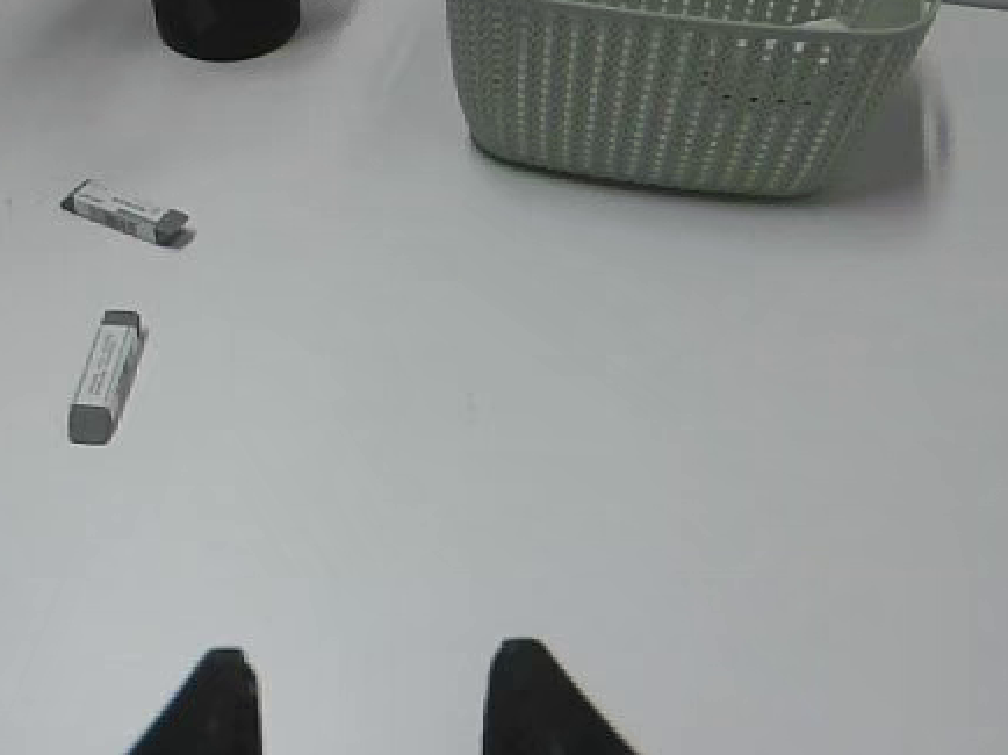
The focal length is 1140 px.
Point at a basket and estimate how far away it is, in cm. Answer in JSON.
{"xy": [686, 89], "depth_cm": 47.0}
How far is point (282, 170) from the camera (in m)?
0.530
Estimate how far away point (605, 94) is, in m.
0.481
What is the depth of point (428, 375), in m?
0.449
